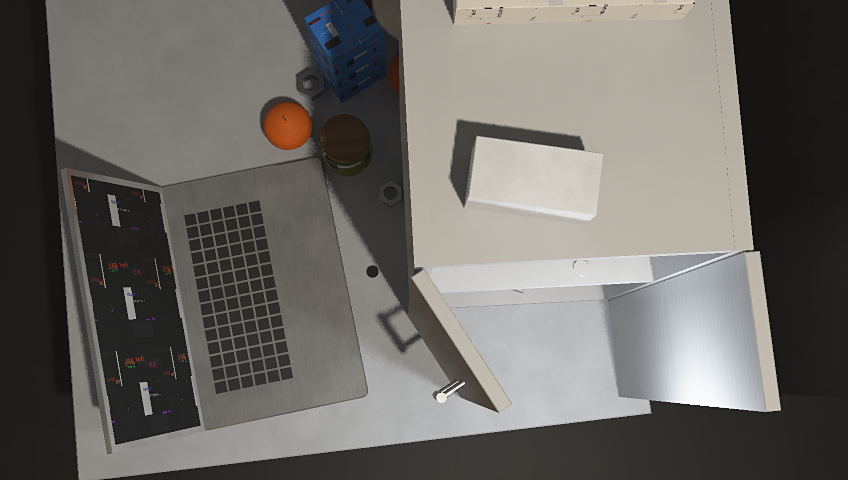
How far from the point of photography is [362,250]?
1456 millimetres

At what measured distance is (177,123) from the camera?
4.843ft

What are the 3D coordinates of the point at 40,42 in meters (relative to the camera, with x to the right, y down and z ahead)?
(-0.829, -0.427, 2.143)

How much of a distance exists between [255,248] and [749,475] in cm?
119.9

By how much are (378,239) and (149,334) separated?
1.154ft

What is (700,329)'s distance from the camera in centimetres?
101.6

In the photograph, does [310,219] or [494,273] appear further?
[310,219]

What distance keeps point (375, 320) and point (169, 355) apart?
0.294 meters

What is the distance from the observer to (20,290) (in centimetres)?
207.0

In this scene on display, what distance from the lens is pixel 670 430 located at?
205.9 cm

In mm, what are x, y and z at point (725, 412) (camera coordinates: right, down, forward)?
(629, 360, 2066)

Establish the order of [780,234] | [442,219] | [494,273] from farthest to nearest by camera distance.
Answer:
[780,234], [494,273], [442,219]

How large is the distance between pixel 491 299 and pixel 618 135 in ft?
1.919

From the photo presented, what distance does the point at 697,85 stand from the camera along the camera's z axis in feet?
2.920

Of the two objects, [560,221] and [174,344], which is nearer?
[560,221]

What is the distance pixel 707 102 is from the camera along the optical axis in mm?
888

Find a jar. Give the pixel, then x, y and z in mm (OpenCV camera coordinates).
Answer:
(345, 145), at (-109, -131, 1374)

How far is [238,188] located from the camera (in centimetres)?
145.3
